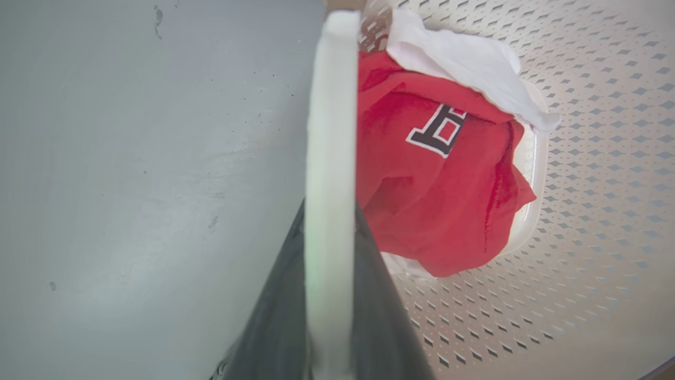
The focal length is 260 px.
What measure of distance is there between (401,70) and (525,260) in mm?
261

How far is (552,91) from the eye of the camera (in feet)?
0.875

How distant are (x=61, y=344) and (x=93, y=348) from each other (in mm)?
42

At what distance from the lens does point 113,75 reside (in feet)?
1.062

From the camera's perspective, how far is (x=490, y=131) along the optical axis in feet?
0.673

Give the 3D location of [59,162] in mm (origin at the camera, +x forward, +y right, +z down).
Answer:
(301, -339, -24)

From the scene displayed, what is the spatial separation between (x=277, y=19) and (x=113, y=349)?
0.531 metres

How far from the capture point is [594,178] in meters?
0.254

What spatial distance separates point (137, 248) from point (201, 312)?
12.7 cm

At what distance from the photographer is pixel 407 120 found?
18.4 cm

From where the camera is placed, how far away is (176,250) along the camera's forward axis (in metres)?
0.361

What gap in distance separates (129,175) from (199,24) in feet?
0.730

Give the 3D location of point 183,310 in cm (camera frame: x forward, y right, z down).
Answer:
(37.3, -22.5, 18.8)

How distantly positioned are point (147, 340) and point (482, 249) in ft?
1.532

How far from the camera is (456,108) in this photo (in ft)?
0.642

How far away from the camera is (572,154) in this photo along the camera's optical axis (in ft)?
0.903

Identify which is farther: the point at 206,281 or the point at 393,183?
the point at 206,281

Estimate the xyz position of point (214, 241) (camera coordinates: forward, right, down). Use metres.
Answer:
(0.364, -0.171, 0.084)

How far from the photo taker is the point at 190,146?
0.351m

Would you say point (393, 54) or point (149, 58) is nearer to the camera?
point (393, 54)

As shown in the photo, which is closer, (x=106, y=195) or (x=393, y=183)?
(x=393, y=183)
